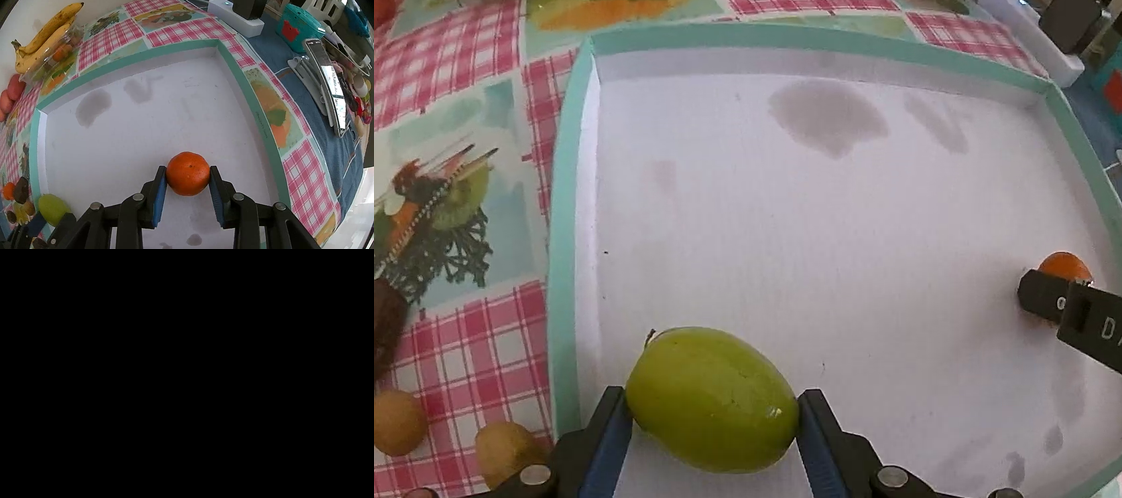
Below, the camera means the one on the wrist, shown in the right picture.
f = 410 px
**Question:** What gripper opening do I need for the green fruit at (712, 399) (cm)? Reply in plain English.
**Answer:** My estimate is 4.7 centimeters.

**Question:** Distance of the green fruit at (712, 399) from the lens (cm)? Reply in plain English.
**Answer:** Somewhere near 9.9 centimeters.

